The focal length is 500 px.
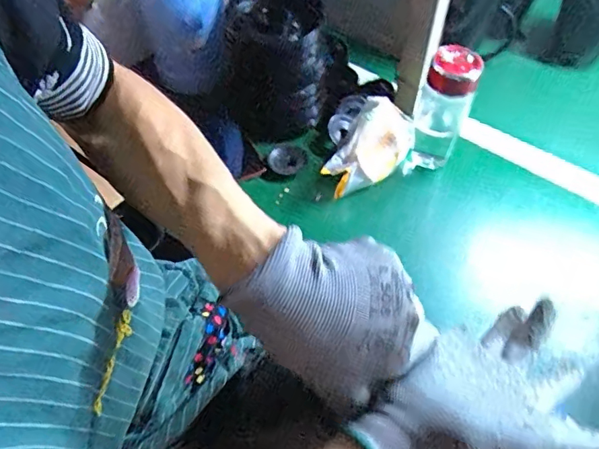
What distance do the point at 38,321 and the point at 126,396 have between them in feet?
0.48

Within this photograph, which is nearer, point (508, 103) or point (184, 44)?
point (184, 44)

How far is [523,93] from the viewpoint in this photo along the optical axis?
103.2cm

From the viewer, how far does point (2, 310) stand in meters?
0.22

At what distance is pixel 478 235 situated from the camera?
0.74 meters

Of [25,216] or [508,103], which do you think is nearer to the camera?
[25,216]

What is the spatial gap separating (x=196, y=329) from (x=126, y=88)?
225 millimetres

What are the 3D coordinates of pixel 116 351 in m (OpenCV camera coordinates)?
(-0.125, 0.086, 0.339)

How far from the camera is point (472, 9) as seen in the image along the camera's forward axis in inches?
35.66

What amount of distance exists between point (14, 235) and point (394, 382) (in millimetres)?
224

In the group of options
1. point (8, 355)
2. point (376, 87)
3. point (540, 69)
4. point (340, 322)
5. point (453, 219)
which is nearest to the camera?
point (8, 355)

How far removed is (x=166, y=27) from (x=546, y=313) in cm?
66.0

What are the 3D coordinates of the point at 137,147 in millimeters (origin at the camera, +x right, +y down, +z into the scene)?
(-105, -50, 323)

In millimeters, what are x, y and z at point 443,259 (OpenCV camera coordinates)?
(214, 52, 741)

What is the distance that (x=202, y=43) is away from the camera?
749 millimetres

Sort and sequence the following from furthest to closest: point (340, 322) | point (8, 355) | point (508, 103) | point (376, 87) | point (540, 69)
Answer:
1. point (508, 103)
2. point (540, 69)
3. point (376, 87)
4. point (340, 322)
5. point (8, 355)

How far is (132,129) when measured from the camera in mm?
324

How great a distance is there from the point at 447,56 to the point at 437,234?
0.843 ft

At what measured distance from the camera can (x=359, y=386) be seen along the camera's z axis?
0.31 meters

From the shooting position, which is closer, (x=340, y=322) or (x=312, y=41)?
(x=340, y=322)

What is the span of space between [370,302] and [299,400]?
220 millimetres

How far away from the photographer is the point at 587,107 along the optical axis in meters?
1.02

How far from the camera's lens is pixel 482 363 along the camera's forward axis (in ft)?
1.07
